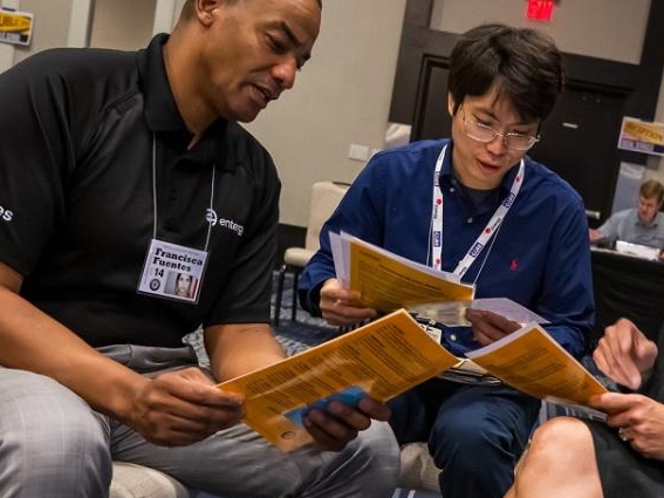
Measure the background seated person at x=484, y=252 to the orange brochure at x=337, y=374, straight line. 70.8 centimeters
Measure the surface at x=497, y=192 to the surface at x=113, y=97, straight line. 72.8 centimeters
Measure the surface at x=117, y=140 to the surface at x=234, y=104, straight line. 18.0 centimeters
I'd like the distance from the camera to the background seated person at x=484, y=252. 230.4 centimeters
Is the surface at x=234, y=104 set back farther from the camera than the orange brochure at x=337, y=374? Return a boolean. True
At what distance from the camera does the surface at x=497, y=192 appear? 232.8 centimeters
